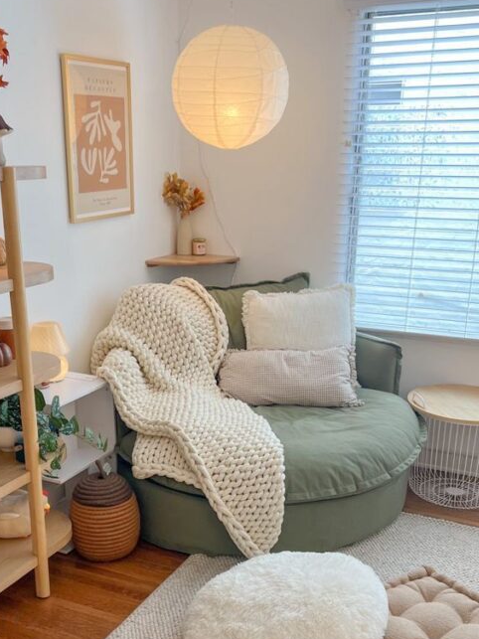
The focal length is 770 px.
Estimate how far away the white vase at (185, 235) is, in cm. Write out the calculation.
Edge pixels: (184, 214), (183, 256)
Physical span: about 21.1 cm
Span in the image = sqrt((184 - 183)^2 + (256 - 214)^2) = 42 px
Distance from the camera = focal length * physical span / span in the image = 770 * 21.1 / 42 = 386.8 cm
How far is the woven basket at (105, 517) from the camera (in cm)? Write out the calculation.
Edge pixels: (102, 471), (102, 563)
Physical span: about 33.6 cm
Span in the image = 563 - 471 = 92 px
Distance from the camera = focal length * physical span / span in the image = 770 * 33.6 / 92 = 281.2 cm
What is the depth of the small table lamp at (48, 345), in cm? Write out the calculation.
Edge pixels: (41, 321), (59, 381)
Physical span: about 22.3 cm
Span in the image = sqrt((59 - 41)^2 + (381 - 321)^2) = 63 px
Distance from the camera = focal length * physical span / span in the image = 770 * 22.3 / 63 = 272.6 cm
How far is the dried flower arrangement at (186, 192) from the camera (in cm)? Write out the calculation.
Edge pixels: (165, 176), (203, 205)
Physical span: about 23.7 cm
Span in the image = sqrt((203 - 165)^2 + (205 - 176)^2) = 48 px
Distance from the camera = focal length * physical span / span in the image = 770 * 23.7 / 48 = 380.2 cm
